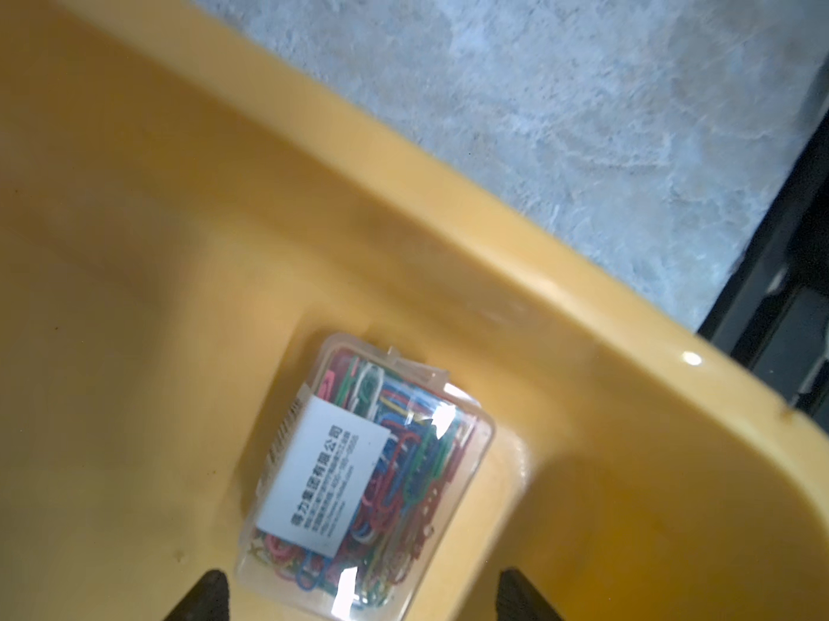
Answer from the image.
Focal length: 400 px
Q: how far should the hand go to the side and up or down to be in front of the shallow yellow-orange plastic tray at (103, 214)
(Unit: centimetres) Roughly is fine.
A: left by 7 and up by 7
Q: Forward gap along the tool axis between gripper tips and the shallow yellow-orange plastic tray, in centimetres? Roughly is fine.
A: 5
